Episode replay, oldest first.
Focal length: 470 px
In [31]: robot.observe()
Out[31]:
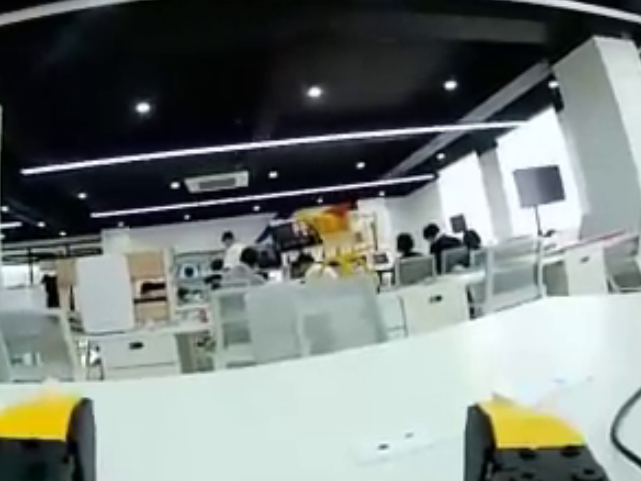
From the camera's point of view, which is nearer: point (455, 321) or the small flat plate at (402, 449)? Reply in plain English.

The small flat plate at (402, 449) is closer.

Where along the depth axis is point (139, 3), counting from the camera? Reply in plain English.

Looks like 2.69 m.

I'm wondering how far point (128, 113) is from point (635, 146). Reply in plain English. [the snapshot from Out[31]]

approx 4.82 m

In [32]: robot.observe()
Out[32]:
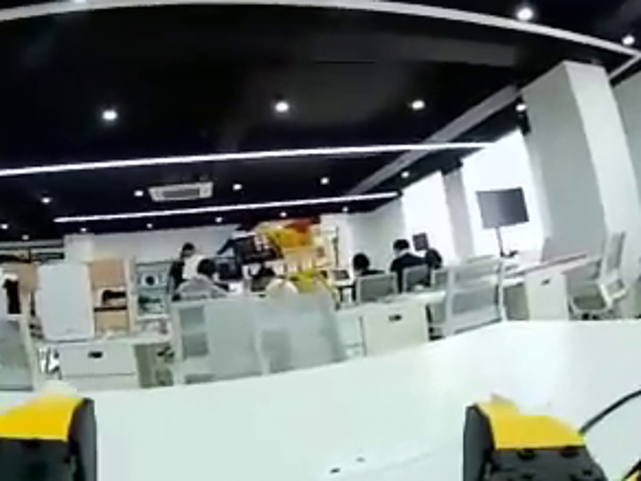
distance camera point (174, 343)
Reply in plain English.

Close to 2.12 m.

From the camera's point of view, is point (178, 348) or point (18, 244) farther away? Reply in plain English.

Point (18, 244) lies farther out.

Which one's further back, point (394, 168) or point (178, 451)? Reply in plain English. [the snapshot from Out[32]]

Point (394, 168) lies farther out.

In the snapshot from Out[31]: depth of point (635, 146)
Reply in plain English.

3.34 m, roughly.

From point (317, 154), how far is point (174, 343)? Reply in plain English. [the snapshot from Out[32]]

About 3.61 m apart.

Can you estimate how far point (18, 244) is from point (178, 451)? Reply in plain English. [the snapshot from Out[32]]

Roughly 5.69 m in a straight line.

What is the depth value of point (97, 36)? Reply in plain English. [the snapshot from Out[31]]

About 2.92 m from the camera.

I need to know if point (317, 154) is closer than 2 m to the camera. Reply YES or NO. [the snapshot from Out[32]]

NO.

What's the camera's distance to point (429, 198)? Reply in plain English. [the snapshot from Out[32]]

It's about 6.00 m away.

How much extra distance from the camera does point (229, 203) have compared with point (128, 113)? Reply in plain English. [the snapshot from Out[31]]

1.24 m.

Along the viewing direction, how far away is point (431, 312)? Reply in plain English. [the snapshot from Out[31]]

Estimated at 2.48 m.

